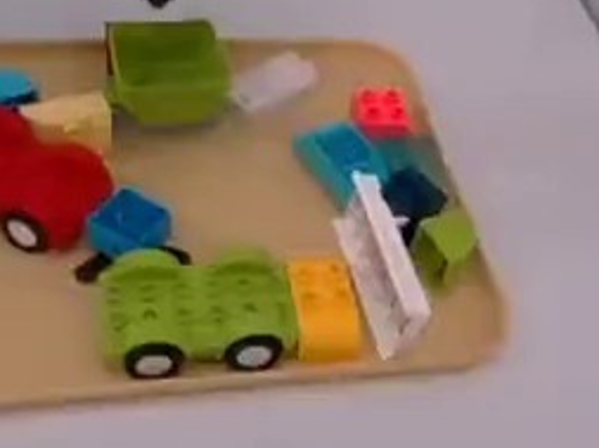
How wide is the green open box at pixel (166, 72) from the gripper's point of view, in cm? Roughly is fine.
7
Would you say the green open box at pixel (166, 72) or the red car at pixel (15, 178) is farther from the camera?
green open box
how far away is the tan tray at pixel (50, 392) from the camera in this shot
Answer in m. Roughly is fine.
0.43
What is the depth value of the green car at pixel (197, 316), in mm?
452
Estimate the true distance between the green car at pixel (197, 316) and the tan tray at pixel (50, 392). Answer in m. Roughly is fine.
0.08
